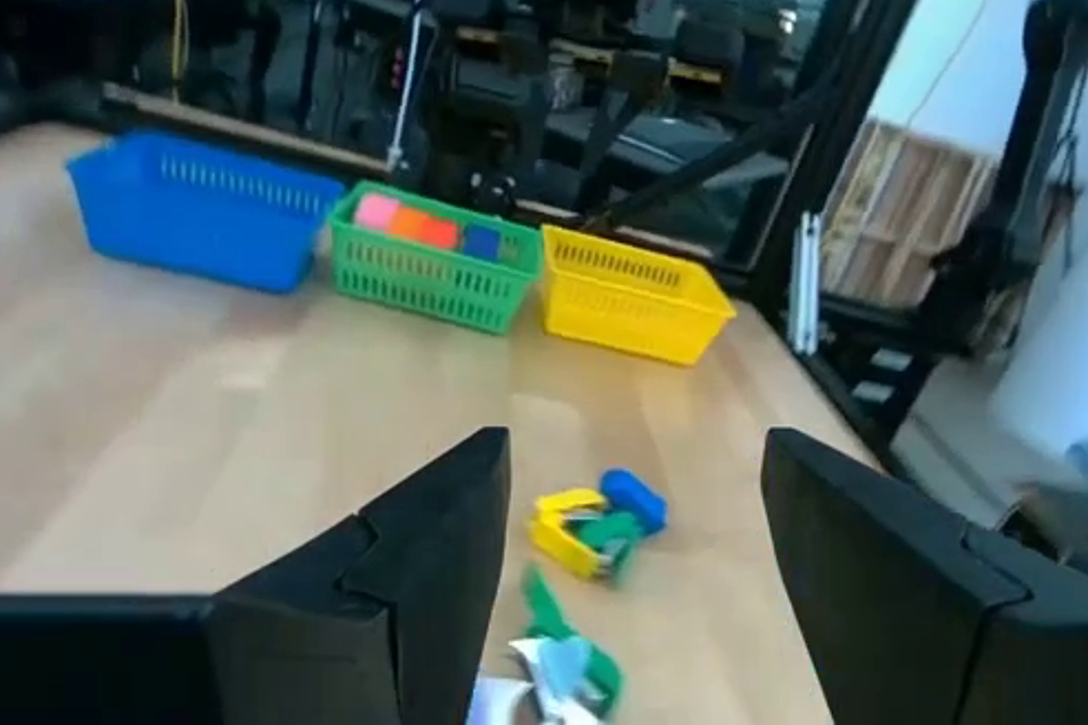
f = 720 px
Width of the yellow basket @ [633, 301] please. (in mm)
145
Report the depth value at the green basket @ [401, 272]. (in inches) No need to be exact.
20
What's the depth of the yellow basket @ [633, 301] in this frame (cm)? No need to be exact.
54
